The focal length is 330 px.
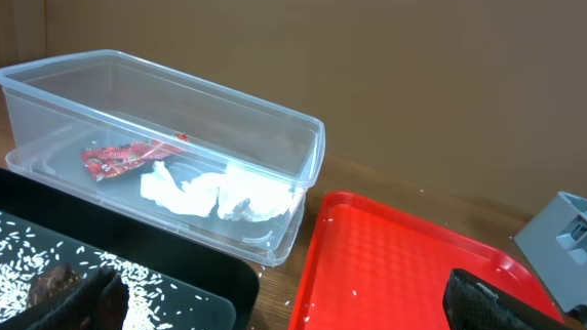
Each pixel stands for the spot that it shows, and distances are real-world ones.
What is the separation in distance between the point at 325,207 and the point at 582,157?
0.476 meters

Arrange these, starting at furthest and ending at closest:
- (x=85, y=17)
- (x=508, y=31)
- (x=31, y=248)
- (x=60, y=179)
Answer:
1. (x=85, y=17)
2. (x=508, y=31)
3. (x=60, y=179)
4. (x=31, y=248)

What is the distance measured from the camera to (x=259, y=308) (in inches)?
11.47

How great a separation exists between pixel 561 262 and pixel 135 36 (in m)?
0.758

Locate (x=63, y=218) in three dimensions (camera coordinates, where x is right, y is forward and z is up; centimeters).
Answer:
(-20.5, 28.8, -4.8)

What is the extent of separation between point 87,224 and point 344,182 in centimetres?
37.1

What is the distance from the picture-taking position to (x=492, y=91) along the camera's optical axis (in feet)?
1.822

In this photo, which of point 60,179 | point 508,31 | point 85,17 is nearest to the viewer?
point 60,179

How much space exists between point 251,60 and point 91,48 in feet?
1.020

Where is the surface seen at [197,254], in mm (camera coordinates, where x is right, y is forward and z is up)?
(-82, 280, -76)

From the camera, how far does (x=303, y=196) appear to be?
311 millimetres

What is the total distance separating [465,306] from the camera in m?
0.085

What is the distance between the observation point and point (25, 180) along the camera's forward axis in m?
0.283

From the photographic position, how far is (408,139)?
60.7 centimetres

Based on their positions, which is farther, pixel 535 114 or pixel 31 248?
pixel 535 114

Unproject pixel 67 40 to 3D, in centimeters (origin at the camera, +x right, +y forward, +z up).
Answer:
(-42.9, 61.9, 23.7)

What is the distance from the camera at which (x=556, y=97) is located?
1.791 ft

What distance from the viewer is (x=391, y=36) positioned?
54.1 cm

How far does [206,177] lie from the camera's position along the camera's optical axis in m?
0.315

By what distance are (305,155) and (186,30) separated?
1.058 feet

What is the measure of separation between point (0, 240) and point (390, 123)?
0.550 metres

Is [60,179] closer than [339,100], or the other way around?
[60,179]

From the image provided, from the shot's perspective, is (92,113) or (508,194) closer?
(92,113)
